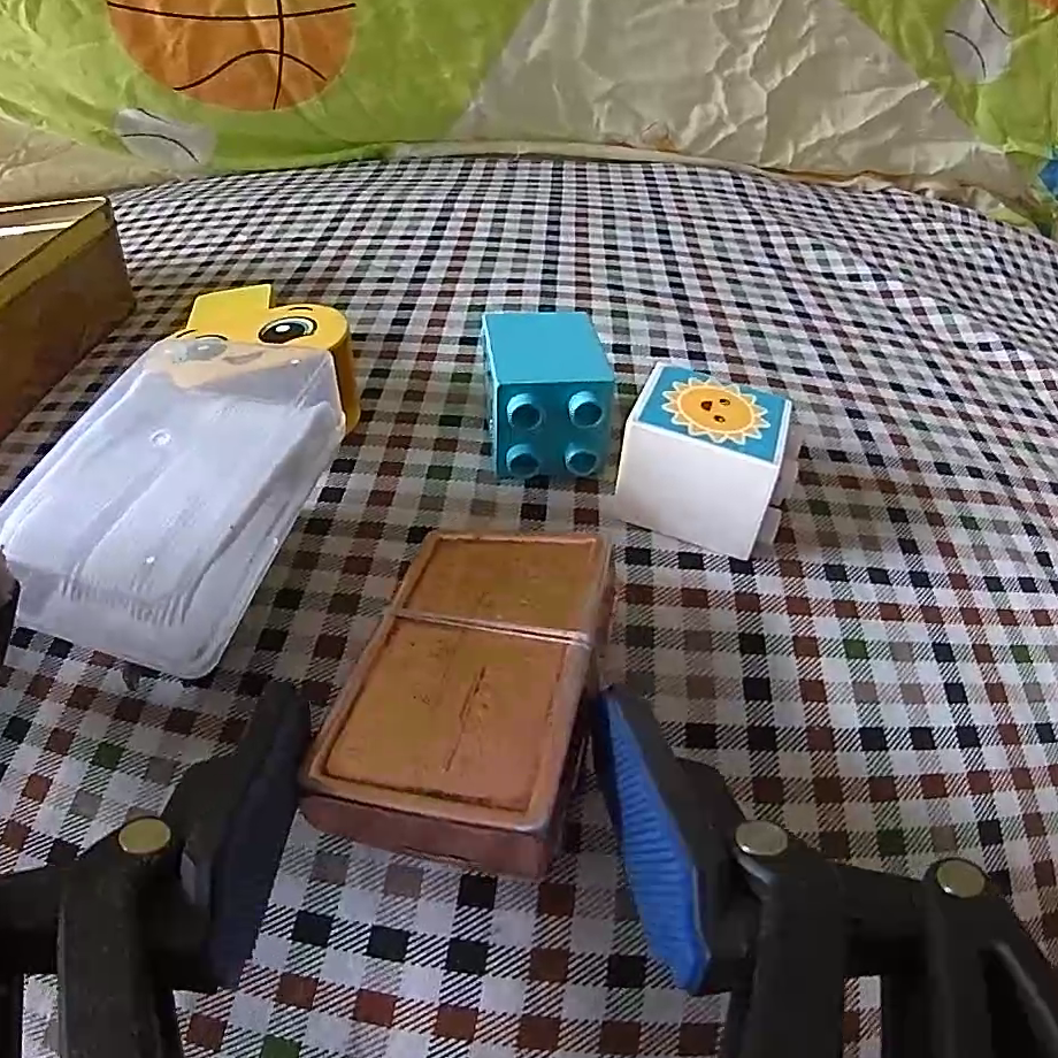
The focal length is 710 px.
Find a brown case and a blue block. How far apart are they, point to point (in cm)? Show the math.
Brown case: pixel (449, 744), depth ≈ 11.0 cm
Blue block: pixel (551, 382), depth ≈ 17.4 cm
Gap in the image plane ≈ 7.5 cm
Depth gap = 17.4 − 11.0 = 6.4 cm
Total distance = √(gap in the image plane² + depth gap²) = √(7.5² + 6.4²) = 9.9 cm
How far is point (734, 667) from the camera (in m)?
0.146
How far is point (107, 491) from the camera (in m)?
0.128
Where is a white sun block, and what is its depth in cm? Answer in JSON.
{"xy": [711, 449], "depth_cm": 15.3}
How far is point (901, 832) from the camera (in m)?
0.112
